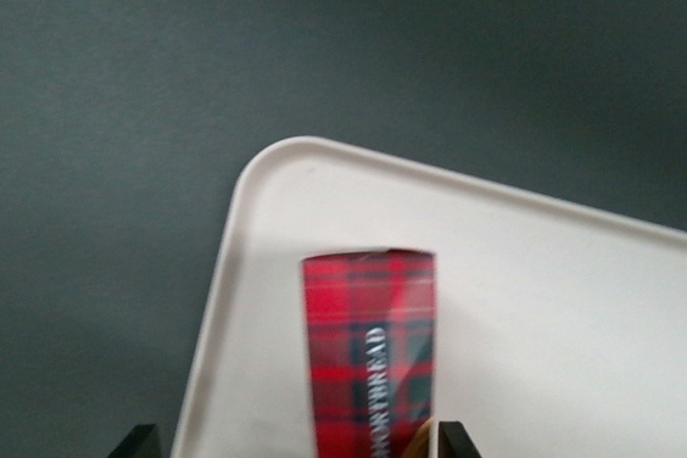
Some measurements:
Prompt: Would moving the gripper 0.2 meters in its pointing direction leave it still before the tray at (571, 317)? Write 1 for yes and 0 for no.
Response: 0

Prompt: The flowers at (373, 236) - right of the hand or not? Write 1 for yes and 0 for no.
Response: Can't see any flowers

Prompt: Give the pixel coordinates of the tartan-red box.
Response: (369, 390)

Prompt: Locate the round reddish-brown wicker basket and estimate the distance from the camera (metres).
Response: Not in this picture

